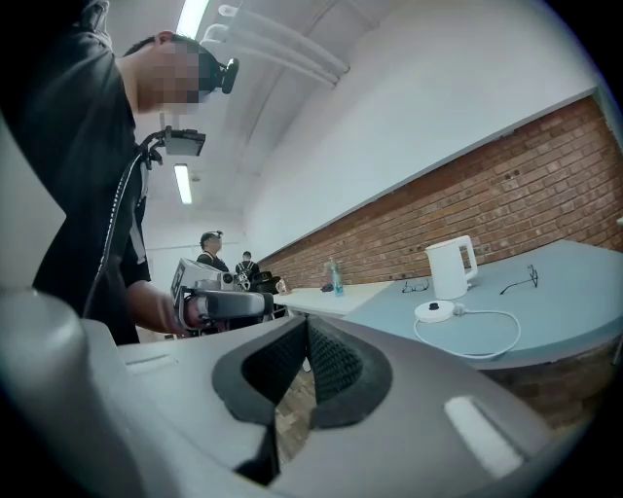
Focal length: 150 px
Operator: How far is pixel (x=318, y=155) from me, looking through this camera?
Robot: around 145 cm
Operator: Is the separation between pixel (x=368, y=277) and the camera under 75 cm?
Robot: no
Operator: Could you estimate how far pixel (x=203, y=180) is from the camera?
Robot: around 244 cm
Operator: At what distance from the camera does pixel (x=297, y=304) appear?
Robot: around 111 cm
Operator: Pixel (x=362, y=198) — depth?
Robot: around 111 cm
Operator: Tell me how far into the scene pixel (x=213, y=202) sits, measured from the camera.
Robot: around 329 cm
Operator: Checking: how far is pixel (x=390, y=227) from my camera right now?
Robot: around 108 cm
